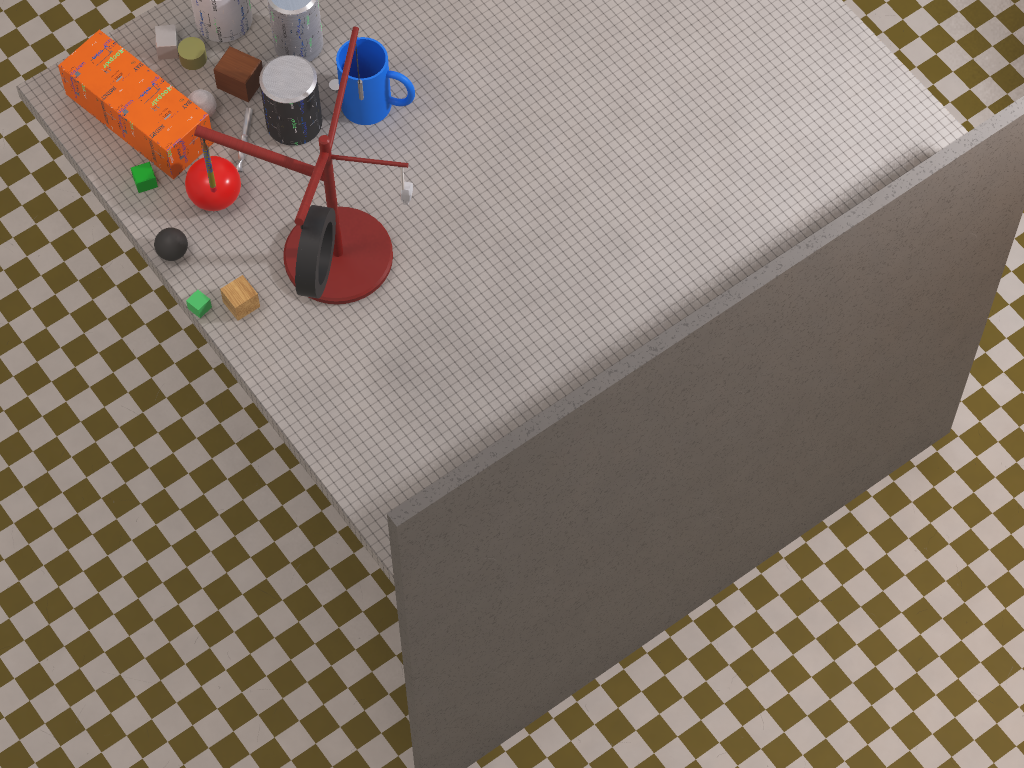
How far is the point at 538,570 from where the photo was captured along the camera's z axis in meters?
3.342

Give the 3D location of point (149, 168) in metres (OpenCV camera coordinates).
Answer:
(-0.470, -0.279, 3.389)

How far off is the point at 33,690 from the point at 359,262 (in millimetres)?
950

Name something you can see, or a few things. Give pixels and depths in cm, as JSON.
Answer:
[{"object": "can", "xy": [291, 100], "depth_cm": 333.9}, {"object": "ball", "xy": [171, 244], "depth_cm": 332.2}]

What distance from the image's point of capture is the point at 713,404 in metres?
3.278

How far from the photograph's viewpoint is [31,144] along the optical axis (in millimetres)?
4295

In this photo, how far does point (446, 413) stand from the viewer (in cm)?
325.6

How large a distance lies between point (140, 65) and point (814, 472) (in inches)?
44.31

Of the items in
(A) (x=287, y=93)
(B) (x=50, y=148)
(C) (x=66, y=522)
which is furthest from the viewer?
(B) (x=50, y=148)

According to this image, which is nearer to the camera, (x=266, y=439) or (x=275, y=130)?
(x=275, y=130)

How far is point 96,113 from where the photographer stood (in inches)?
135.44

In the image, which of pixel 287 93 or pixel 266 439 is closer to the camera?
pixel 287 93

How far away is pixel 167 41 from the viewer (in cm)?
347.5

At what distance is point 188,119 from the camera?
3.373 m

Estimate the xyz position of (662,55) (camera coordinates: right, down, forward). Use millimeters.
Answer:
(201, -439, 3499)

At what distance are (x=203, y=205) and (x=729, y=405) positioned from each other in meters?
0.719

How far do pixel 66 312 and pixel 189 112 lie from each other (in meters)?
0.859

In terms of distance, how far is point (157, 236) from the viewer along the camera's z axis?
3.332 meters
